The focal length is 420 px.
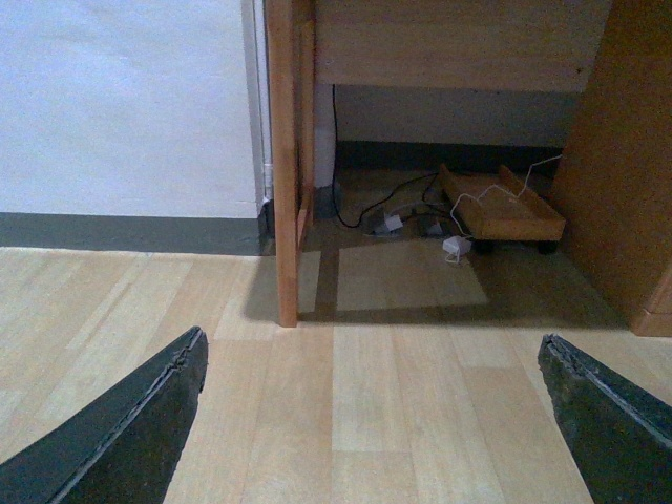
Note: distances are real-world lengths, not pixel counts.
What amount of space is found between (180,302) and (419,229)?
2.326 feet

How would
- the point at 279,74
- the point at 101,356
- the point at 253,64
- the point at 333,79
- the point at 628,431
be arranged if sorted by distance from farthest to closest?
the point at 333,79 → the point at 253,64 → the point at 101,356 → the point at 279,74 → the point at 628,431

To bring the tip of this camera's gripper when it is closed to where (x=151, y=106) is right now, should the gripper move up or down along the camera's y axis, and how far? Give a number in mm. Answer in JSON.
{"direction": "up", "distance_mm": 379}

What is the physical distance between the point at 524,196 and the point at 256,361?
3.195 ft

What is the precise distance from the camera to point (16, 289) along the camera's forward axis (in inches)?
37.32

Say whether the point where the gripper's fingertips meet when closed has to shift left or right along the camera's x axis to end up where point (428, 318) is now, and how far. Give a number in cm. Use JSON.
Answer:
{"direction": "right", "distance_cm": 19.4}

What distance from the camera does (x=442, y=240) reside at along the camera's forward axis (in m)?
1.214

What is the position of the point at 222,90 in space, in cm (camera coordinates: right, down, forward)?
(-26.3, -38.7, 96.6)

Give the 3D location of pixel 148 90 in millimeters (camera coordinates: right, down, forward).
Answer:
(-433, -387, 963)

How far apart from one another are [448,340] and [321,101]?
745 mm

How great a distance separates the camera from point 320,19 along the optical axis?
3.358 ft

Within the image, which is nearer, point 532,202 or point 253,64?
point 253,64

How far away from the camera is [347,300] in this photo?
3.122 ft

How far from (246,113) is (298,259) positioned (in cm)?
39.3

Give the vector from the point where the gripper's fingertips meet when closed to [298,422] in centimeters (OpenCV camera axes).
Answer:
(-6.8, 24.2, 56.8)

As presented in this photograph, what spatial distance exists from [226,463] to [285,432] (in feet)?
0.318

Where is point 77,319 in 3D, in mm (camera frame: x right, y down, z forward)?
(-539, 128, 867)

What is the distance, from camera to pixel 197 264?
1067 mm

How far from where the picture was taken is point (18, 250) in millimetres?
1091

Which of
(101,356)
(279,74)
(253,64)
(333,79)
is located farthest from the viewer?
(333,79)

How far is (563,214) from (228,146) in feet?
3.115

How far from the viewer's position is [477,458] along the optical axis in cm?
62.3

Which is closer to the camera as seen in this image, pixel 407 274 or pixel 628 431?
pixel 628 431

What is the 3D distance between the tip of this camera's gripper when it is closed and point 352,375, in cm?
68.8

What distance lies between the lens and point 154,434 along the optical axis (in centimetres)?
7.7

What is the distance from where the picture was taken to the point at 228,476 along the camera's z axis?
0.589 meters

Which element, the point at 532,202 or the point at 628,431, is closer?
the point at 628,431
